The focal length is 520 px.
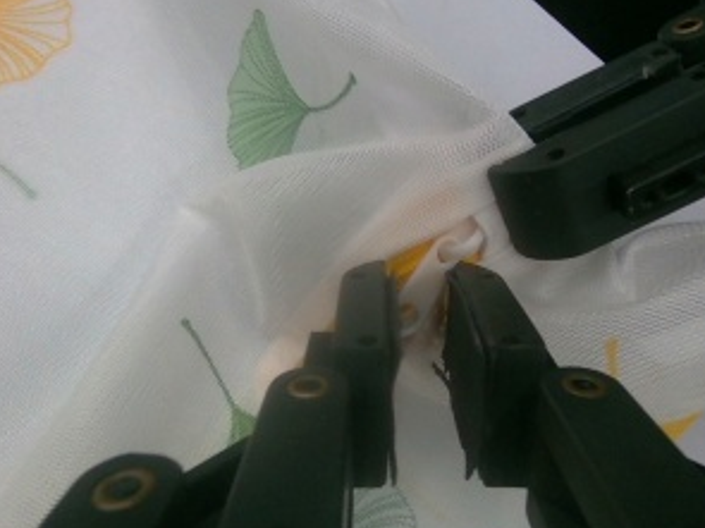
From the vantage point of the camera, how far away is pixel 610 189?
9.4cm

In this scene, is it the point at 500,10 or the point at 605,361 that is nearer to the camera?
the point at 605,361

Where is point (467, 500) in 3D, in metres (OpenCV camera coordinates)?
(0.034, 0.071, 0.152)

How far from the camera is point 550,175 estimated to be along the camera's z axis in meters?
0.087

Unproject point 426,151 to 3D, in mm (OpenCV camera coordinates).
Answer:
(14, -21, 98)

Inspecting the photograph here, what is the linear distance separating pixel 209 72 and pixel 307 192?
3.60 inches

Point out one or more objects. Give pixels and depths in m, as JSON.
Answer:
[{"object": "bag", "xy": [101, 285], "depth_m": 0.139}]

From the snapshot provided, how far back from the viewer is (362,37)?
114mm

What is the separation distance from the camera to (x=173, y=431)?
13.1cm

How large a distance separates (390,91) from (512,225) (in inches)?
1.72

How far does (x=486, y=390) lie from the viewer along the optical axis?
74mm

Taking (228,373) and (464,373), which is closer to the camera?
(464,373)

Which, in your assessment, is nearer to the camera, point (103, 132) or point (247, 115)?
point (103, 132)

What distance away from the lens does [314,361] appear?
0.085m

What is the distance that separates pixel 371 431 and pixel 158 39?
0.155m

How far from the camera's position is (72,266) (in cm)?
13.9

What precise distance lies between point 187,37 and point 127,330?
104 millimetres

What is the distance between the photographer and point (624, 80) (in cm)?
11.2
